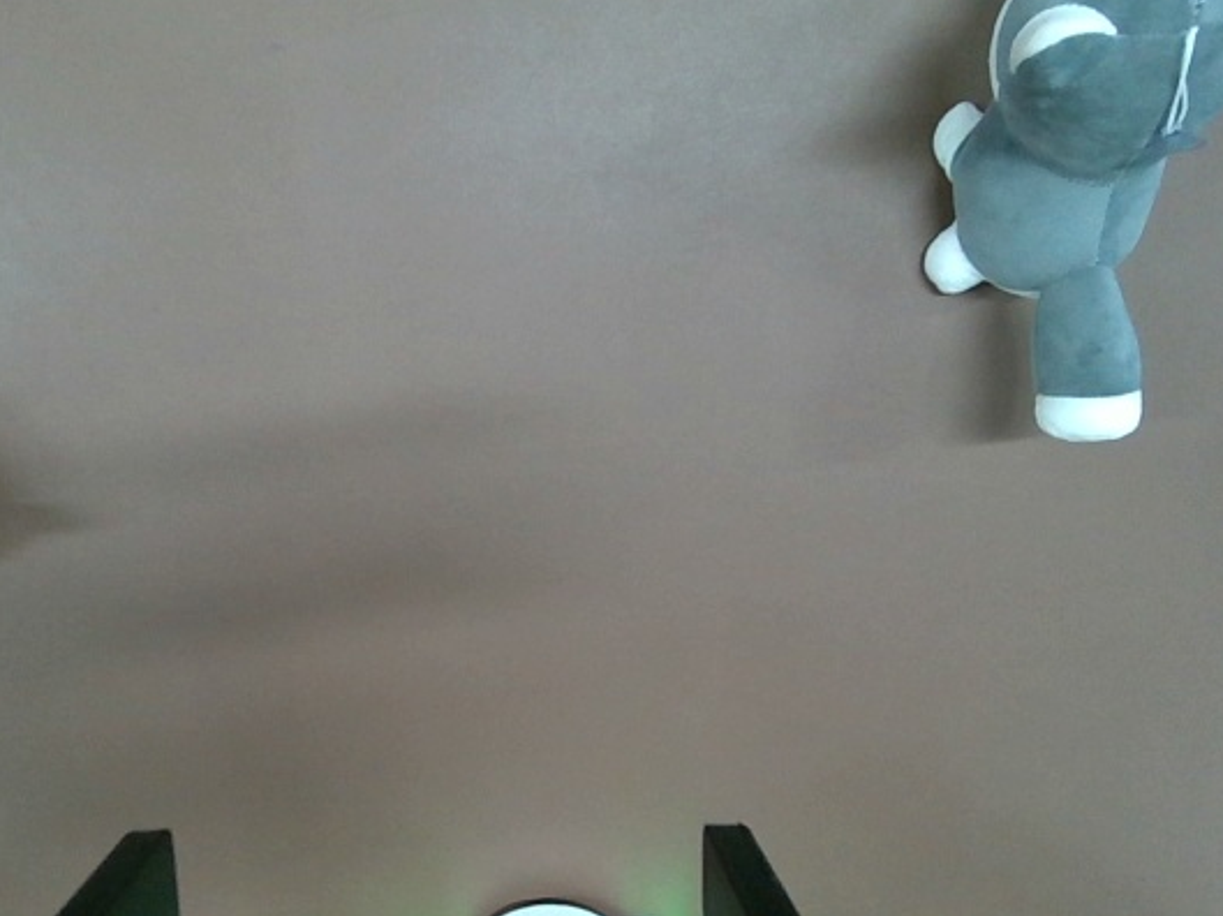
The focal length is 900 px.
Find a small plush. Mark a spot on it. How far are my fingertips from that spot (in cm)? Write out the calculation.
Where the fingertips would meet: at (441, 840), depth ~ 16.4 cm
Small plush: at (1113, 47), depth ~ 39.9 cm
Ahead = object depth - fingertip depth = 39.9 - 16.4 = 23.5 cm
Right of the fingertips ~ 28.6 cm
Down from the fingertips ~ -27.0 cm
Distance = sqrt(ahead**2 + right**2 + down**2) = sqrt(23.5**2 + 28.6**2 + (-27.0)**2) = 45.8 cm
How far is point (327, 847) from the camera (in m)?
0.71
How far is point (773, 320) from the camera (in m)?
0.58
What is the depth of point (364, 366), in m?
0.60
